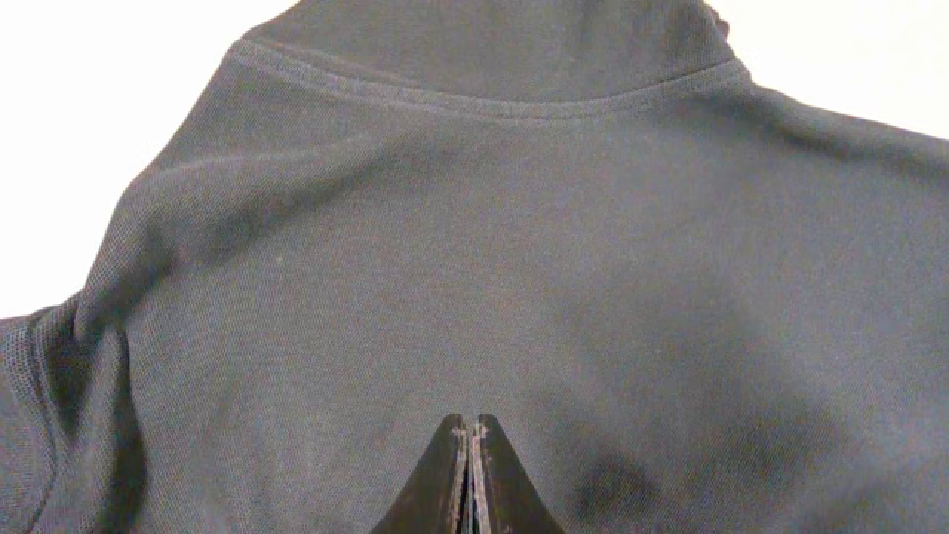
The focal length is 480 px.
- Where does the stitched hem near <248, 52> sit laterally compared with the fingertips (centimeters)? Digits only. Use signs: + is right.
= -8.8
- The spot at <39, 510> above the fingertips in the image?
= no
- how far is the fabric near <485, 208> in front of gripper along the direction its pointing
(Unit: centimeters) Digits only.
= 10.5
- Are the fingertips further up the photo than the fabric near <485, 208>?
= no
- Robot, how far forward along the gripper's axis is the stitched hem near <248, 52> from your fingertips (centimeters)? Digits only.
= 13.3
